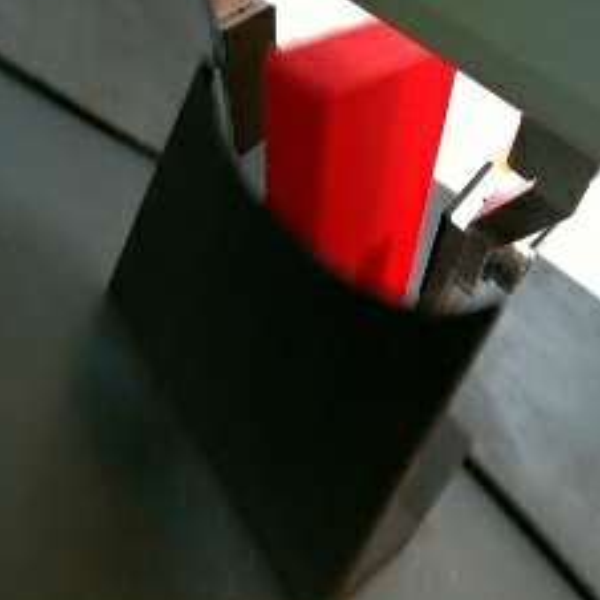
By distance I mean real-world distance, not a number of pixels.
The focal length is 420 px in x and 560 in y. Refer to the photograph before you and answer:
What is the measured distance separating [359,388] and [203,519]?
0.154ft

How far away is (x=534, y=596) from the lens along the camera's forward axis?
0.20 meters

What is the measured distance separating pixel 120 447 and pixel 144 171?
0.27m

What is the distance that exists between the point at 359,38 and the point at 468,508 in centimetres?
20.4

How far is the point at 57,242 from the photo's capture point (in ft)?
0.53

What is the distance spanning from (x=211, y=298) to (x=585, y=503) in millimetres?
280

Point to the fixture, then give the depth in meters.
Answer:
[288, 394], 0.114 meters

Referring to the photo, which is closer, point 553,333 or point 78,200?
point 78,200

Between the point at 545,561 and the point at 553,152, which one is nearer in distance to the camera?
the point at 553,152

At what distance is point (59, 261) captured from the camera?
152 millimetres

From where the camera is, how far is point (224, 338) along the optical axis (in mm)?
128

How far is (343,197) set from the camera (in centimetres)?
12.1

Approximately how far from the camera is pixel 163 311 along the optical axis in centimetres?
14.4

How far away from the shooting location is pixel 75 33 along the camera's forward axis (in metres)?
0.32

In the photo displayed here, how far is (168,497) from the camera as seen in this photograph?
4.10 inches

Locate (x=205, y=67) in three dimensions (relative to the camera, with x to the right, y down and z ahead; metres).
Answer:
(-0.033, -0.062, 0.146)

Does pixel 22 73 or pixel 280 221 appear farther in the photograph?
pixel 22 73

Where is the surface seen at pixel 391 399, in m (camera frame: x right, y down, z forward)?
(0.022, 0.018, 0.099)
